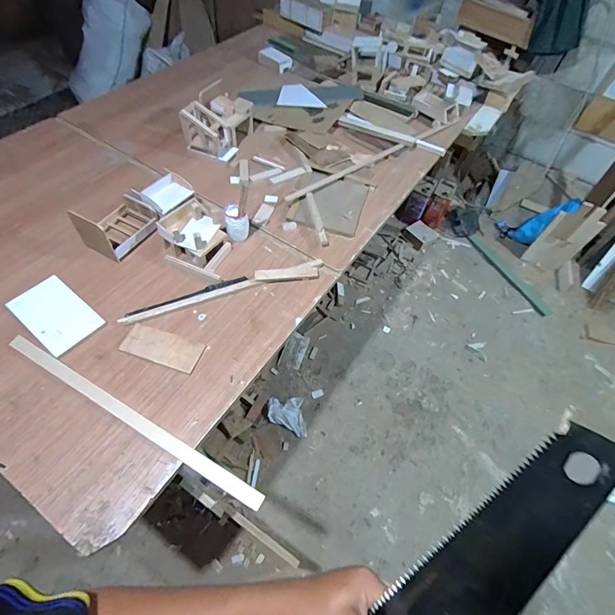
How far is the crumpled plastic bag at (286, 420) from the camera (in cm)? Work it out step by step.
Edges: (299, 397), (299, 438)
Physical size ~ 16.5 cm
Apparent size = 438 - 397 = 41 px
Focal length ~ 370 px
Depth = focal length * physical size / apparent size = 370 * 16.5 / 41 = 148.9 cm
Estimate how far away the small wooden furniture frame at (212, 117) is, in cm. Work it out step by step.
Edges: (239, 97), (193, 150)
Physical size ~ 24.1 cm
Apparent size = sqrt((239 - 193)**2 + (150 - 97)**2) = 70 px
Depth = focal length * physical size / apparent size = 370 * 24.1 / 70 = 127.4 cm
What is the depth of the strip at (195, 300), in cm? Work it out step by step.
Edges: (117, 322), (254, 279)
Physical size ~ 35.6 cm
Apparent size = sqrt((254 - 117)**2 + (322 - 279)**2) = 144 px
Depth = focal length * physical size / apparent size = 370 * 35.6 / 144 = 91.5 cm
